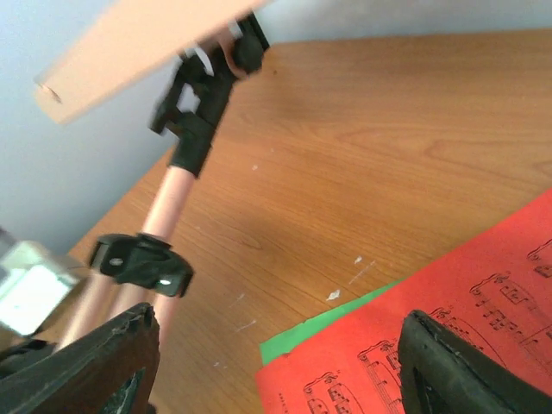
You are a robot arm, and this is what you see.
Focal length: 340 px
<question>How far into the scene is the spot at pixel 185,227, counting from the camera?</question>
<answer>0.437 m</answer>
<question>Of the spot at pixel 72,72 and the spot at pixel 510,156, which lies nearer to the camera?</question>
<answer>The spot at pixel 72,72</answer>
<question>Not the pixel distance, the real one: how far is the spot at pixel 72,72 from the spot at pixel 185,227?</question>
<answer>0.237 m</answer>
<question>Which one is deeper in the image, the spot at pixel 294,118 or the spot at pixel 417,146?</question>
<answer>The spot at pixel 294,118</answer>
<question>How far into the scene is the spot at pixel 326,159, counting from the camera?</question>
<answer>0.397 m</answer>
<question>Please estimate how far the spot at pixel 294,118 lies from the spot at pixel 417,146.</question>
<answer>0.188 m</answer>
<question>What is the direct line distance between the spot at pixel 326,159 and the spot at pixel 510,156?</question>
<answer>0.180 m</answer>
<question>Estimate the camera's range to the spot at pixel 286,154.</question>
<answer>0.435 m</answer>
